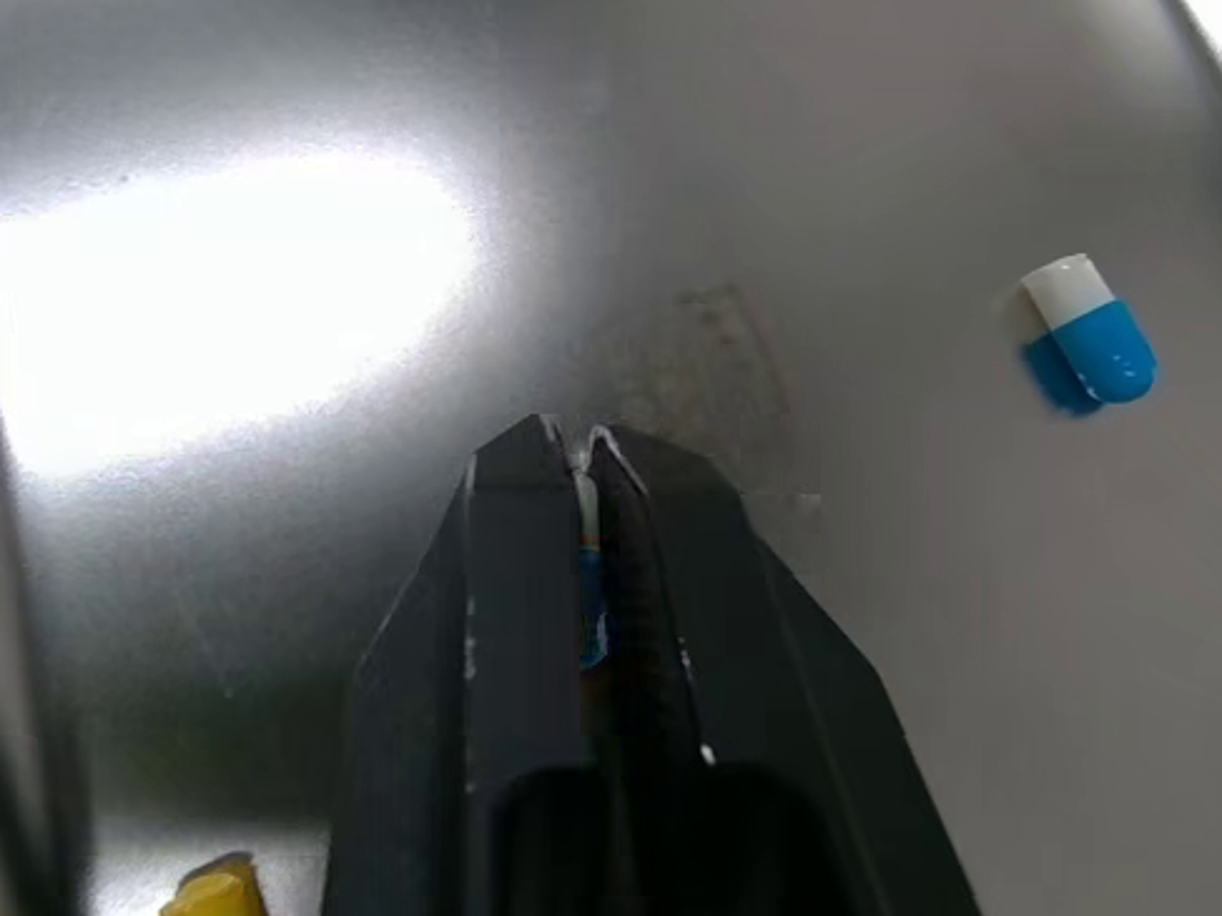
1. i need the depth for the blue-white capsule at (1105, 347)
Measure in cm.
10.5 centimeters
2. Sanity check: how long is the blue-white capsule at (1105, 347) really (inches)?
0.7 inches
